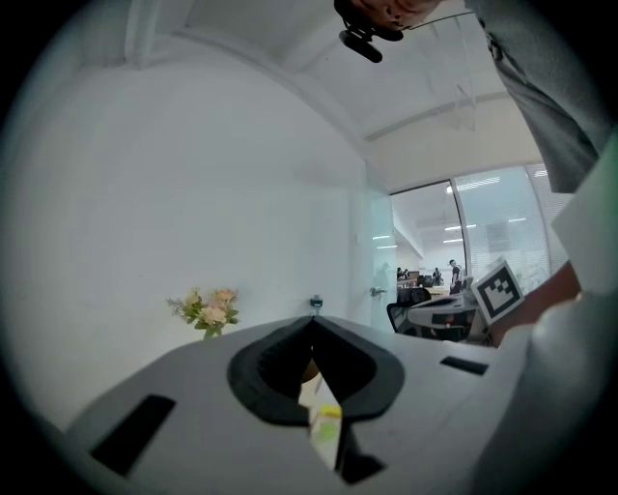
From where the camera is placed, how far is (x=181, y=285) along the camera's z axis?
0.397 m

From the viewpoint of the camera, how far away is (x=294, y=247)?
0.754 metres

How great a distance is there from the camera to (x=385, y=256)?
5.314 ft

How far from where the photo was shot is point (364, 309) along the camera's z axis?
1.211 m

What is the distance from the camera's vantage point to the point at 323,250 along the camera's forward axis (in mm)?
908

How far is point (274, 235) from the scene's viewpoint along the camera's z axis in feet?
2.239

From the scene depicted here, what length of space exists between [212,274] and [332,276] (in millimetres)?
697

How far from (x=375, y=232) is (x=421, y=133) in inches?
73.69

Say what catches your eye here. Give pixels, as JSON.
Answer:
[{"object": "yellow block", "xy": [328, 412]}]

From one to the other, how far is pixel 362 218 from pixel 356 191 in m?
0.268

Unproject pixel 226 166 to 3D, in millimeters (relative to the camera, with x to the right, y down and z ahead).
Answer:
(-365, -347, 536)

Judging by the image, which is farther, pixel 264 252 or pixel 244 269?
pixel 264 252

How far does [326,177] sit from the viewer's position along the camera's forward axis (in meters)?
1.010

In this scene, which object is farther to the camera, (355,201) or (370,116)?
(370,116)

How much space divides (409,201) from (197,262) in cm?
338.7

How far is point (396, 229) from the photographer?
282.3cm

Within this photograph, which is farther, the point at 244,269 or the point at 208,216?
the point at 244,269

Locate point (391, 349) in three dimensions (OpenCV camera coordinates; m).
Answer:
(0.042, 0.053, 0.060)
